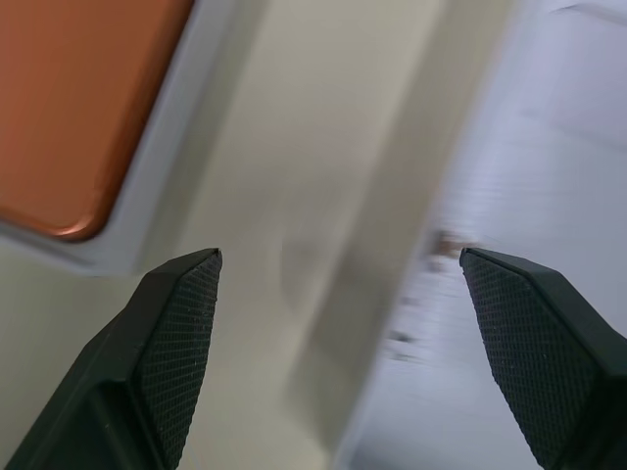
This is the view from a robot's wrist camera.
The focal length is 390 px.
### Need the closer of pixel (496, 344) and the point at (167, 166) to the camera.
Should be pixel (496, 344).

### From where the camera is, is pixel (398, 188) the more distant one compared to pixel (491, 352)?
yes

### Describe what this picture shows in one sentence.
Two dark, textured gripper fingers are held open over a blurry pale beige surface, with a grey-edged orange-brown panel at the upper left and a whitish area to the right.

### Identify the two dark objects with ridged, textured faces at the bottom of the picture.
They are the fingers of the gripper.

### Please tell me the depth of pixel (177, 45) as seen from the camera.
Roughly 5.0 inches.

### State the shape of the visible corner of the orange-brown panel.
Rounded.

